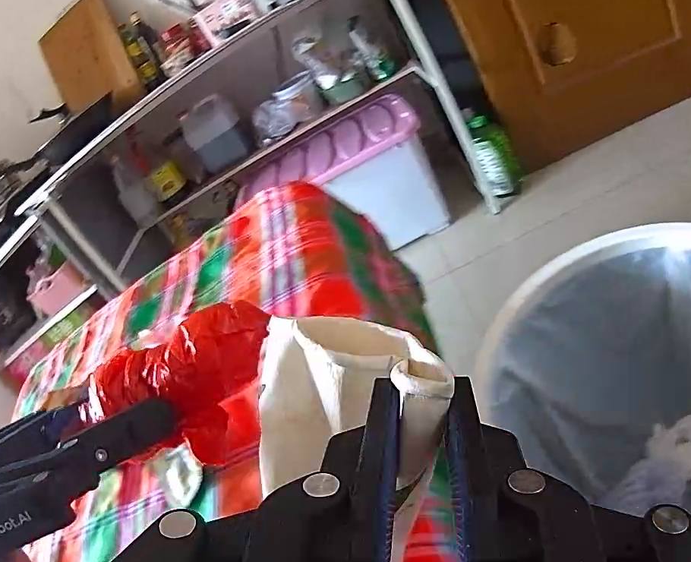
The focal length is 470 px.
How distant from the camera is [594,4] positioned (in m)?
0.958

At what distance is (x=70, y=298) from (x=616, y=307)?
1.360 meters

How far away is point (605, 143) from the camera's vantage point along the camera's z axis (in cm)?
116.6

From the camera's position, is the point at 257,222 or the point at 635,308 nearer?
the point at 635,308

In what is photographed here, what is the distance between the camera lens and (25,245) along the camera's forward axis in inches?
49.04

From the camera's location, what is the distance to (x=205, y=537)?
0.070 m

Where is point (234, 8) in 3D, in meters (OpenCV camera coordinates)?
(-0.304, -0.676, 1.013)

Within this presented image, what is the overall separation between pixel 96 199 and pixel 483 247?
1.148m

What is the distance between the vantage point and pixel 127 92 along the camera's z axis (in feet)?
4.102

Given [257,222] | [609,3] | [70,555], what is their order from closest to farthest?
[70,555]
[257,222]
[609,3]

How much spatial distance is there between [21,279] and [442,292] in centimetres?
134.4

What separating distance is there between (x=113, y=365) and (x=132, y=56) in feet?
4.470

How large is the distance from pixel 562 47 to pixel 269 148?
0.871m

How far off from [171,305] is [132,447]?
1.232 feet

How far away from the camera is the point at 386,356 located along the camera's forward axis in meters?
0.135

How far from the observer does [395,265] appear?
1.790ft

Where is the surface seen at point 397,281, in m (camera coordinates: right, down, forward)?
(0.056, 0.000, 0.507)

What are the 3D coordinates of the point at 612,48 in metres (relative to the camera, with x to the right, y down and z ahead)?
(0.719, -0.656, 1.028)

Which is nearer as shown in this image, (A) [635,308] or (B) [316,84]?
(A) [635,308]

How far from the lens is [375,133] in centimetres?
115.2

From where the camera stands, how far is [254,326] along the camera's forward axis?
0.206 m

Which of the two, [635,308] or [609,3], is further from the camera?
[609,3]

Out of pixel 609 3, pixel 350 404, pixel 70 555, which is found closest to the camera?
pixel 350 404
